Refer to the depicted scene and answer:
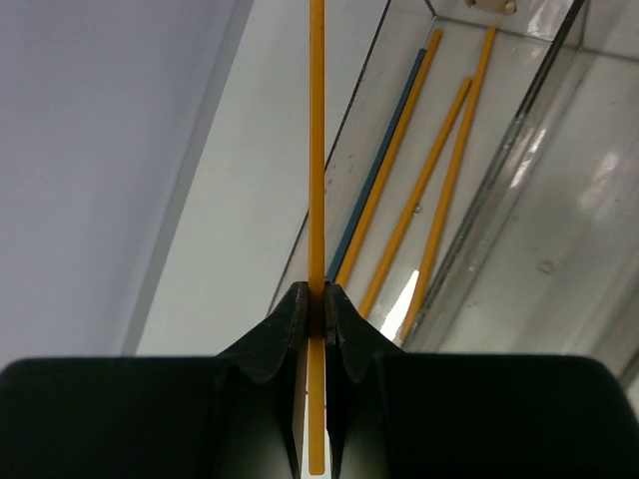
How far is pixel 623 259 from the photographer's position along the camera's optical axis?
0.644 ft

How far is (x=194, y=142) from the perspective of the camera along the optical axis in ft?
1.17

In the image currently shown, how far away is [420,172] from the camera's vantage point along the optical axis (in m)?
0.24

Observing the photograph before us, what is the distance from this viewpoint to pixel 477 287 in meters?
0.23

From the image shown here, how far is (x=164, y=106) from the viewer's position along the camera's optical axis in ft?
1.09

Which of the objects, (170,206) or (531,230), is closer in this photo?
(531,230)

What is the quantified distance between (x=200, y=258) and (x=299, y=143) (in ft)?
0.44

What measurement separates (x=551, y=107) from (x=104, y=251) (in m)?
0.36

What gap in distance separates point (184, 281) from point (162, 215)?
0.247 feet

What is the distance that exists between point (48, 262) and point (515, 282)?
0.34 m

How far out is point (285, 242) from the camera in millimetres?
296

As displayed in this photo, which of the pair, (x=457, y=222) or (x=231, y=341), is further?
(x=231, y=341)

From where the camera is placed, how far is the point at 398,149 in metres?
0.25

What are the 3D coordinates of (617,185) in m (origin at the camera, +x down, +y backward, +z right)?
(-0.027, -0.196, 0.152)

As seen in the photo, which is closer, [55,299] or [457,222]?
[457,222]

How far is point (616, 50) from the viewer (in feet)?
0.62

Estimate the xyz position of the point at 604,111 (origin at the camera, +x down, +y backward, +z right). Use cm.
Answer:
(-6.4, -19.7, 14.7)
